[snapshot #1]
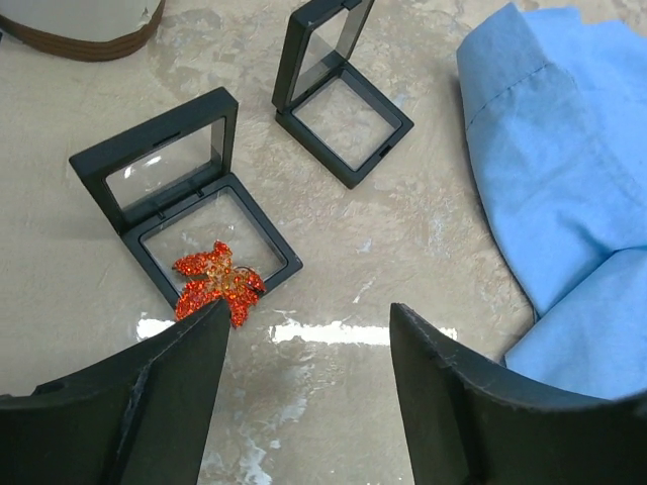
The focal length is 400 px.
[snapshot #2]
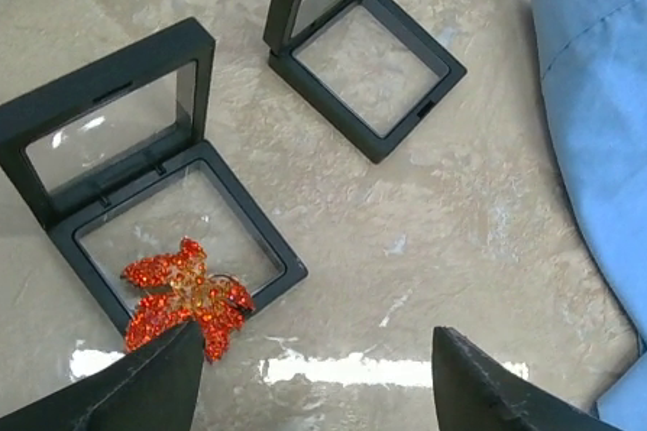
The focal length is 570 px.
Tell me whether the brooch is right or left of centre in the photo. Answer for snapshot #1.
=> Left.
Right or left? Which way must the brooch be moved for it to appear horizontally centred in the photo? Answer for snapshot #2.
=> Right.
